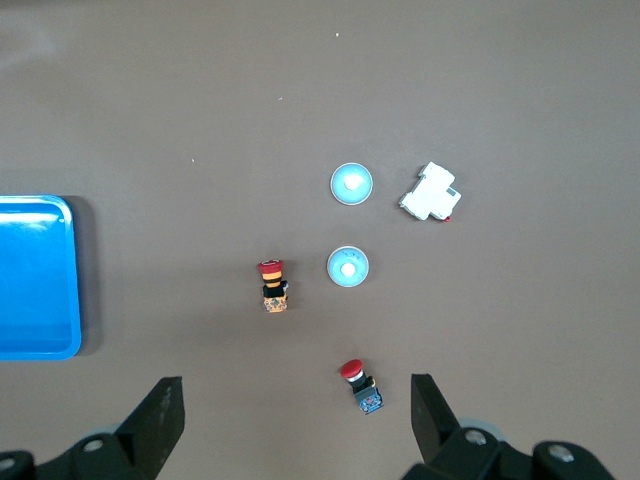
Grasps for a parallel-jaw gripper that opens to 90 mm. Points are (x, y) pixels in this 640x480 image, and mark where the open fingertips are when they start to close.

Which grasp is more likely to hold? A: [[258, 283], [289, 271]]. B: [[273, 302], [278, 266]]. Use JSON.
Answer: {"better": "A", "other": "too_narrow"}

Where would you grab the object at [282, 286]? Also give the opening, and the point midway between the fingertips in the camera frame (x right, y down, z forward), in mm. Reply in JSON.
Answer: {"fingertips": [[258, 286], [294, 283]], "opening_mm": 57, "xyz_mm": [-73, 68, 611]}

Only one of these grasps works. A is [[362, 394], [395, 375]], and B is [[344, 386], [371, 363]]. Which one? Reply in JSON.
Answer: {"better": "B", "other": "finger_hits_object"}

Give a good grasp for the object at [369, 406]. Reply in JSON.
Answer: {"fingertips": [[347, 391], [379, 373]]}

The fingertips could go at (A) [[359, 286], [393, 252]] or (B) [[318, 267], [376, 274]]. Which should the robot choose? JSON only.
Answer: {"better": "B", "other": "slips"}

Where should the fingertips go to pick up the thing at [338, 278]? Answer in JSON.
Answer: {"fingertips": [[322, 268], [373, 261]]}

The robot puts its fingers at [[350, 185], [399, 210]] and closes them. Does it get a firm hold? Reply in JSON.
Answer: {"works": false, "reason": "finger_hits_object"}

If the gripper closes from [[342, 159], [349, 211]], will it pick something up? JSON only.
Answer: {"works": true}

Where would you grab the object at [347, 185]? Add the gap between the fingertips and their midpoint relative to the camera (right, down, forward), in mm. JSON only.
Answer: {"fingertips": [[328, 170], [375, 197]], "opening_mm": 84, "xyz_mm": [46, -88, 595]}

